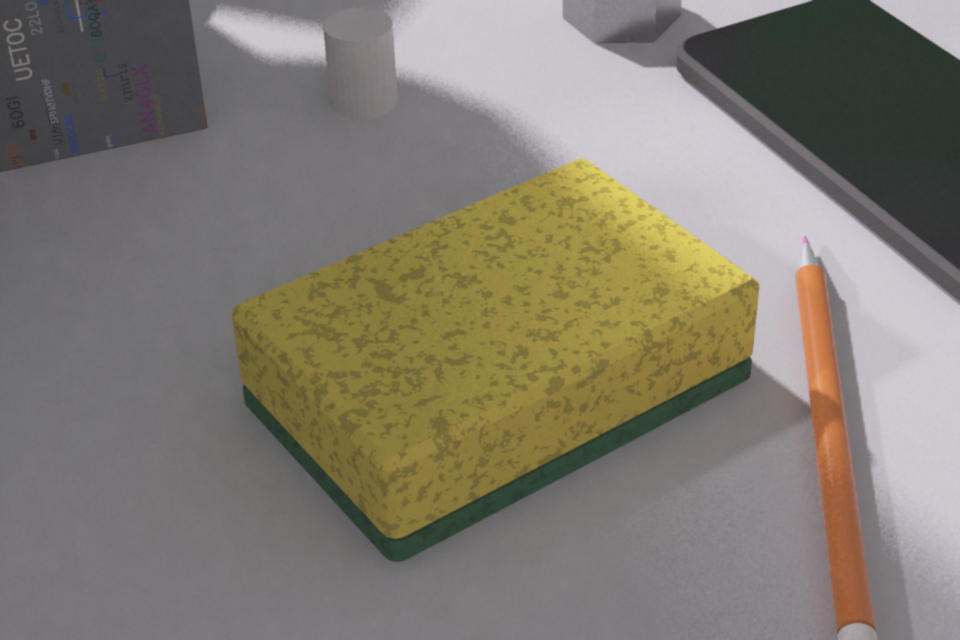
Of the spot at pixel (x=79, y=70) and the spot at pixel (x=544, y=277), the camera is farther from the spot at pixel (x=79, y=70).
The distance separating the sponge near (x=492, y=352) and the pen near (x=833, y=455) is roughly 7.7 centimeters.
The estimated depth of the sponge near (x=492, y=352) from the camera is 35.7 centimeters.
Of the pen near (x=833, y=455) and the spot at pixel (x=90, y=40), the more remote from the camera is the spot at pixel (x=90, y=40).
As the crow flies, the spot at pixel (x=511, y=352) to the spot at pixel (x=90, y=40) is 16.9 centimeters.
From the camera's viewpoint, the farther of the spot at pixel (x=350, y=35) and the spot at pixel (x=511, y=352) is the spot at pixel (x=350, y=35).
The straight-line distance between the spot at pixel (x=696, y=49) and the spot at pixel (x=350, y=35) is 10.3 centimeters.
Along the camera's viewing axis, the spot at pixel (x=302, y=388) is 35.3 centimeters out.
